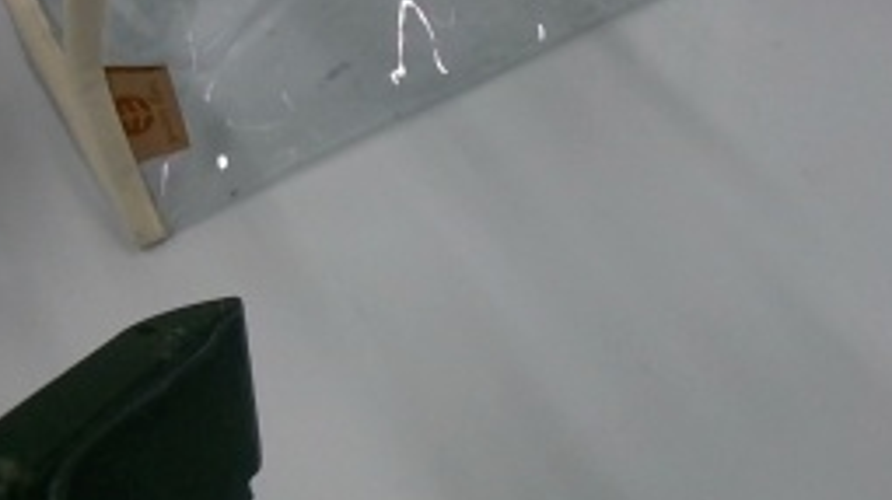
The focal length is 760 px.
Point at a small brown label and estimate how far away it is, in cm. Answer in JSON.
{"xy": [148, 113], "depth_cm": 23.5}
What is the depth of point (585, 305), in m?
0.240
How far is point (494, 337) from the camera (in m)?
0.235
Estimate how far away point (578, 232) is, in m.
0.254
